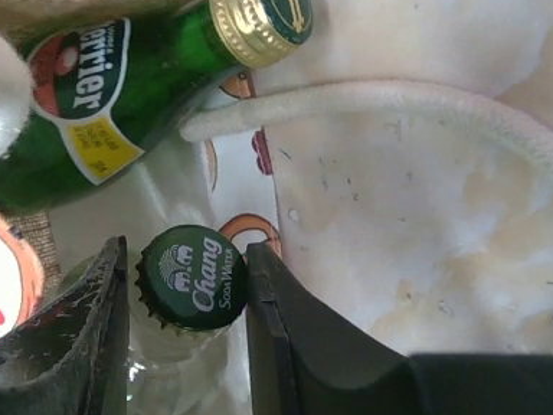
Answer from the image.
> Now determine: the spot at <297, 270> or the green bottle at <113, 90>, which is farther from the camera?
spot at <297, 270>
